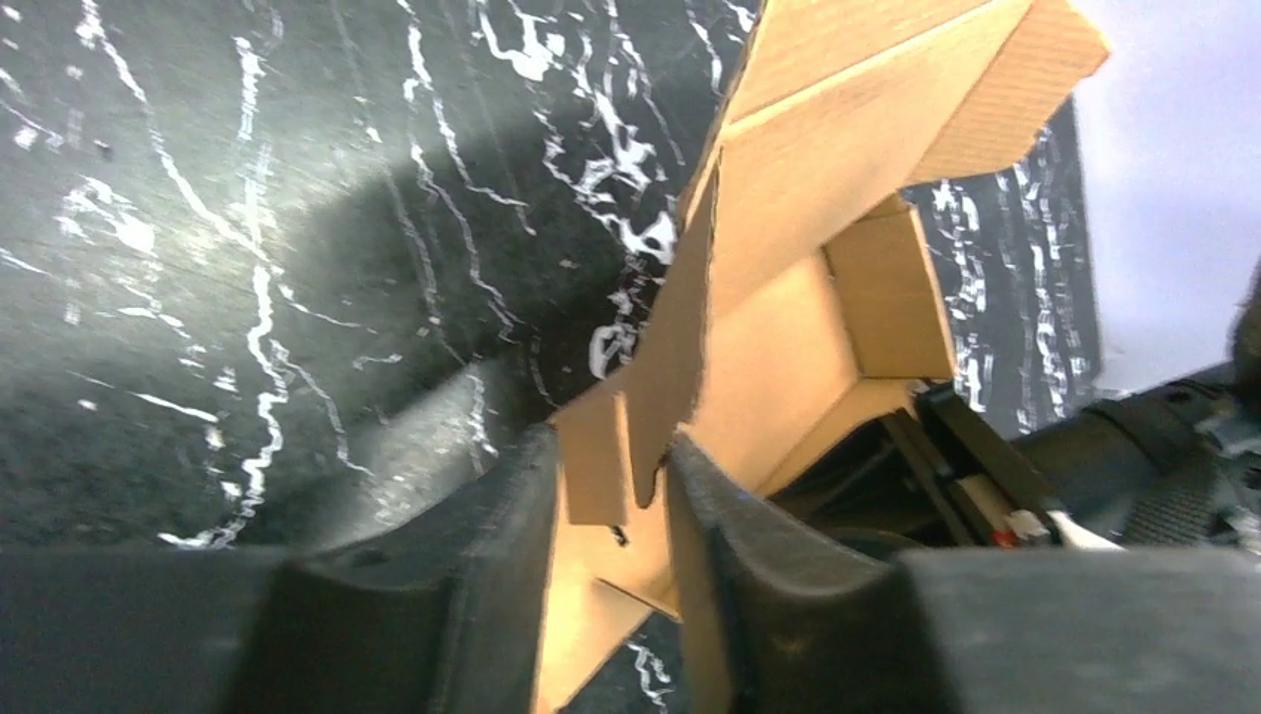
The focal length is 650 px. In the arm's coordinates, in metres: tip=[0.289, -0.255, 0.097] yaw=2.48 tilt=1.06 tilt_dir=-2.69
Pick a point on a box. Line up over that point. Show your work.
Box: pixel (794, 335)
Where the gripper would land: (461, 420)
Gap right in the picture ≈ 0.168 m
Gap up in the picture ≈ 0.035 m
Picture right, in the arm's axes = (cos(yaw), sin(yaw)) = (cos(2.48), sin(2.48)) = (-0.789, 0.614)
Picture up, in the arm's axes = (-sin(yaw), cos(yaw)) = (-0.614, -0.789)
Move = gap right · picture right + gap up · picture up = 0.168 · (-0.789, 0.614) + 0.035 · (-0.614, -0.789) = (-0.154, 0.076) m
Target = tip + move = (0.289, -0.255) + (-0.154, 0.076) = (0.135, -0.179) m
Distance to move = √((-0.154)² + 0.076²) = 0.172 m
Lined up already (within 0.02 m)? 0.172 ≥ 0.02, so no
